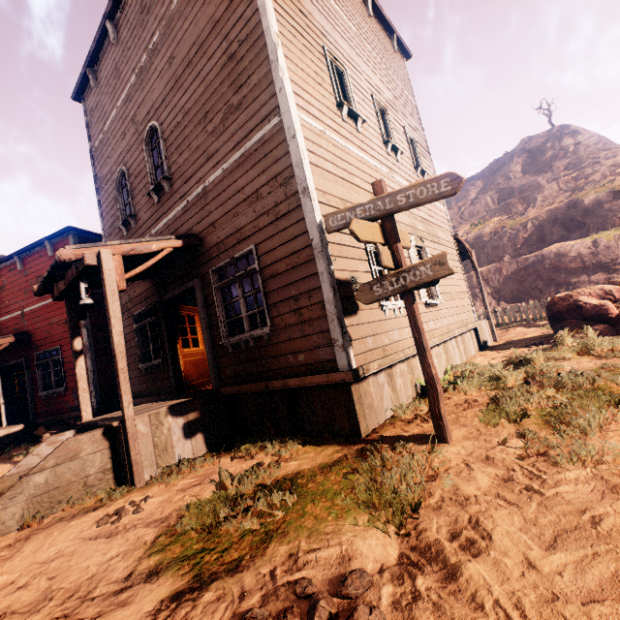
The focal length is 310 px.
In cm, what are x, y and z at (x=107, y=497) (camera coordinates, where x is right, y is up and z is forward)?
(-282, -260, 430)

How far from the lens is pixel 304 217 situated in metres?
4.62

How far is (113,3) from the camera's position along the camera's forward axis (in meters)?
7.96

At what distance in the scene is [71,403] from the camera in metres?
10.5

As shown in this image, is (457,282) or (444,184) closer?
(444,184)

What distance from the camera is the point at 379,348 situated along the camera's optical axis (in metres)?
5.06

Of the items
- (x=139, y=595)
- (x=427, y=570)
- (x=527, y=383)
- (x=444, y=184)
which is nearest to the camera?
(x=427, y=570)

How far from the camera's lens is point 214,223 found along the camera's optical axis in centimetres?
607

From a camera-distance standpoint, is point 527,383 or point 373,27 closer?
point 527,383

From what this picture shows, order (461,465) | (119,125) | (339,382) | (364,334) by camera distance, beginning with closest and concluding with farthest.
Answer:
(461,465)
(339,382)
(364,334)
(119,125)

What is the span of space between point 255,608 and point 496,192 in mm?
45649

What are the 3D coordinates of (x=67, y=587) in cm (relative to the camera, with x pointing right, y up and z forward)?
(-199, -227, 254)

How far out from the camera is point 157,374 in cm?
800

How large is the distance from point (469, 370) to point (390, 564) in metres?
5.93

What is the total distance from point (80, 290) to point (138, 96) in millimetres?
5822

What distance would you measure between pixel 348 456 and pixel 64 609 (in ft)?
8.99

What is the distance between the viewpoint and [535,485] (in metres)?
2.36

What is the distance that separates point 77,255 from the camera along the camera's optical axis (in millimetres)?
4762

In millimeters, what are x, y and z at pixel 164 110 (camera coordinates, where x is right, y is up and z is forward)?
(-3312, 4523, 7043)

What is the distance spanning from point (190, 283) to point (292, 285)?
110 inches

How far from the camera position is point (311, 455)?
4.14 m

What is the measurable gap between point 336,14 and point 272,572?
1011 cm

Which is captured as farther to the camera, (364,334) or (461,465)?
(364,334)
